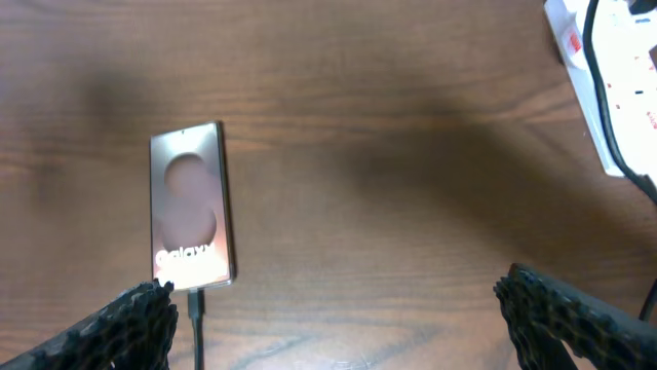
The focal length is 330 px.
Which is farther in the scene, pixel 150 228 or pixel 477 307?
pixel 150 228

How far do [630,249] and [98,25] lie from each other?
627 mm

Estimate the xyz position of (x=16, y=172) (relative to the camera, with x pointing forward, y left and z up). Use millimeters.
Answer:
(364, 340, 12)

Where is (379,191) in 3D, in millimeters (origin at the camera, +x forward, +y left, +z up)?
(321, -52, -8)

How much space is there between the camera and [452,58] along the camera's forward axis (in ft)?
1.18

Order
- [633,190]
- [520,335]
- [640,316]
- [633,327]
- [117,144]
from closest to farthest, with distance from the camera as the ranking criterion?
[633,327], [520,335], [640,316], [633,190], [117,144]

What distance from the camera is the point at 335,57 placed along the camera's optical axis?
1.225 ft

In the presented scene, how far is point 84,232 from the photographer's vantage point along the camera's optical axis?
0.34m

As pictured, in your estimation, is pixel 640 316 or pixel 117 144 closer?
pixel 640 316

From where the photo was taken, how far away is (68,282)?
0.32m

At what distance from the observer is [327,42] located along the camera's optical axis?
0.38 metres

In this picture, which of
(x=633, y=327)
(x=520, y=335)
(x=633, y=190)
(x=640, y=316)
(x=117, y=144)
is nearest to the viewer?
(x=633, y=327)

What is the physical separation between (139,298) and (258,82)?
1.065 feet

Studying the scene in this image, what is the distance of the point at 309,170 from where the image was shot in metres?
0.33

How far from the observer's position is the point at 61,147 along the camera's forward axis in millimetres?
369

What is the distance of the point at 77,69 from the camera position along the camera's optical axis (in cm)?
40.2

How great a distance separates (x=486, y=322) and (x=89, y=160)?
425 mm

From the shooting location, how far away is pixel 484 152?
32.3cm

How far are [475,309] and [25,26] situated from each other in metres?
0.62

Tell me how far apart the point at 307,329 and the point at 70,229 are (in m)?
0.26

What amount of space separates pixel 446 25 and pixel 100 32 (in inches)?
16.68

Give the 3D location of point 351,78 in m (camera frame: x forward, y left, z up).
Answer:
(0.362, -0.029, 0.114)
